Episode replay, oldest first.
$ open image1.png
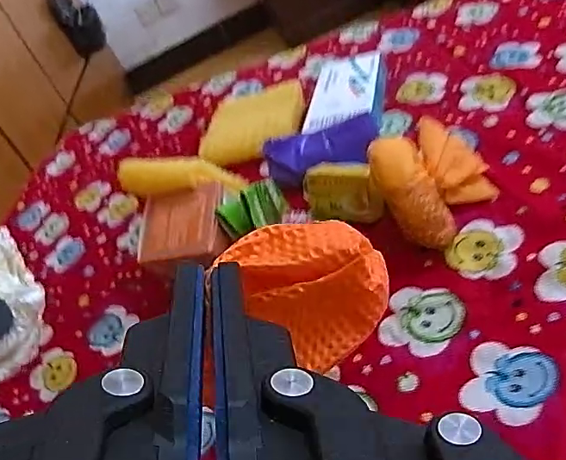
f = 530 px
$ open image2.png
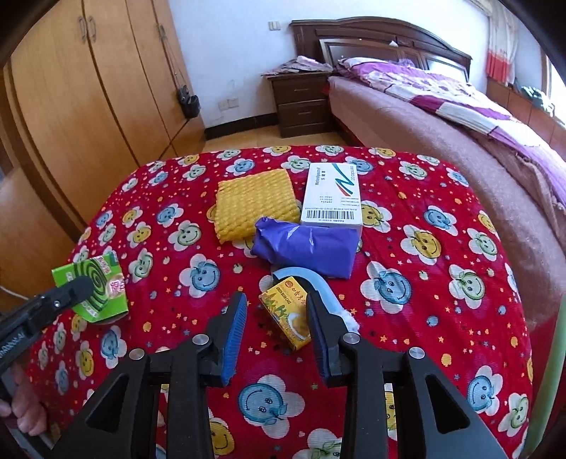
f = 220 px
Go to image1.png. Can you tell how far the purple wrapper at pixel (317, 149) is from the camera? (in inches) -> 12.8 inches
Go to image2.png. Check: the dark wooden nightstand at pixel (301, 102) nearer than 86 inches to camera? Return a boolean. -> true
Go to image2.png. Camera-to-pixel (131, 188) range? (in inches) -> 12.1 inches
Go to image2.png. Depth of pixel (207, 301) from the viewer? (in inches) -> 6.2 inches
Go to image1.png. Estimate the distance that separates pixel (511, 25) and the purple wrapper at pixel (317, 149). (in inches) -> 7.6 inches
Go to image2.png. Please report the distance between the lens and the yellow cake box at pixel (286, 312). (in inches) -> 4.8 inches
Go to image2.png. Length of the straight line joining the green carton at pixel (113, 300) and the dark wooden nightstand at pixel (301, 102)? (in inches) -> 64.6 inches
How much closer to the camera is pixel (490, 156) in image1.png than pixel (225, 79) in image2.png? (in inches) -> 44.3 inches
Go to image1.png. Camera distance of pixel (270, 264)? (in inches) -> 5.3 inches
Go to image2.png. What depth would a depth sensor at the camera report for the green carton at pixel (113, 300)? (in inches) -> 5.1 inches
